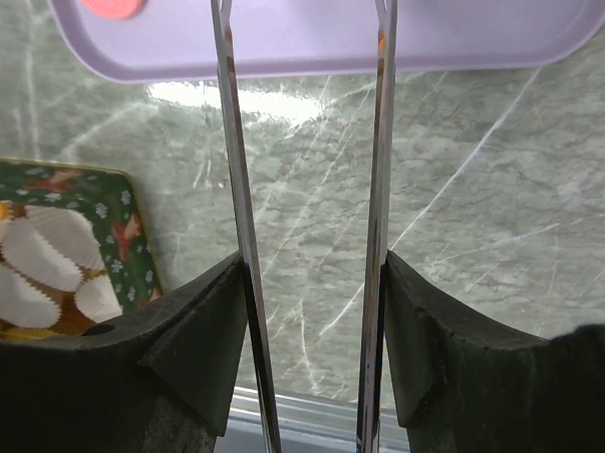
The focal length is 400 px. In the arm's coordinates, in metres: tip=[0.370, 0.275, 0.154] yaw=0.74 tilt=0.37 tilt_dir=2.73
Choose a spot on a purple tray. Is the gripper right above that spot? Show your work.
Purple tray: at (299, 22)
Where the gripper would land: (353, 135)
Gap right in the image ≈ -0.032 m
Gap up in the image ≈ 0.069 m
Image right, in the arm's axes = (cos(yaw), sin(yaw)) = (cos(0.74), sin(0.74)) = (0.738, 0.674)
Image up, in the arm's axes = (-sin(yaw), cos(yaw)) = (-0.674, 0.738)
Move = gap right × image right + gap up × image up = -0.032 × (0.738, 0.674) + 0.069 × (-0.674, 0.738) = (-0.070, 0.029) m
Goal = tip + move = (0.370, 0.275) + (-0.070, 0.029) = (0.300, 0.304) m
Distance to move = √((-0.070)² + 0.029²) = 0.076 m
Lined up (within 0.02 m)? 0.076 ≥ 0.02, so no
